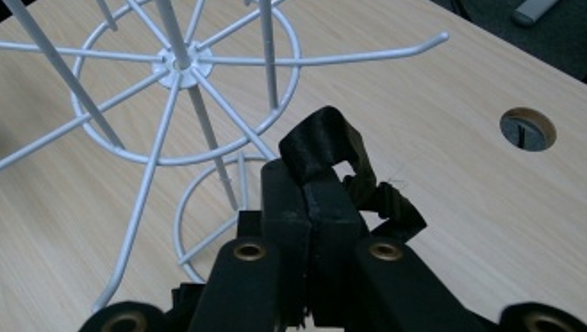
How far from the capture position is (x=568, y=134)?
0.383m

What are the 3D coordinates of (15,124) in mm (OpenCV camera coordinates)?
(-302, -46, 395)

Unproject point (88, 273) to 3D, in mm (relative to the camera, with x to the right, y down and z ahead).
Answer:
(-180, 95, 325)

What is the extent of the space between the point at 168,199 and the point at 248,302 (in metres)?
0.316

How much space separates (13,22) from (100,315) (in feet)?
1.830

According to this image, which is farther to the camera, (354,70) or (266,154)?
(354,70)

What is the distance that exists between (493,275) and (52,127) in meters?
0.442

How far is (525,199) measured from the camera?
355 mm

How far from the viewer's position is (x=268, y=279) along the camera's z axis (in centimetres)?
6.5

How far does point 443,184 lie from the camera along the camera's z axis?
0.361m

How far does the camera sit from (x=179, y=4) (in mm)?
471

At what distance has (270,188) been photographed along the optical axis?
0.096 metres

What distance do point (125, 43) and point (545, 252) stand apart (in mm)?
469

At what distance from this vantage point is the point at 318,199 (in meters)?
0.088

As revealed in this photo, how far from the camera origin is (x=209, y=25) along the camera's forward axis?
0.454 m

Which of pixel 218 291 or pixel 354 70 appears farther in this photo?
pixel 354 70

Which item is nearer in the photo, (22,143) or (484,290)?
(484,290)

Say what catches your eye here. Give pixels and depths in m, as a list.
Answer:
- small black fabric strap [323, 141]: 0.096 m
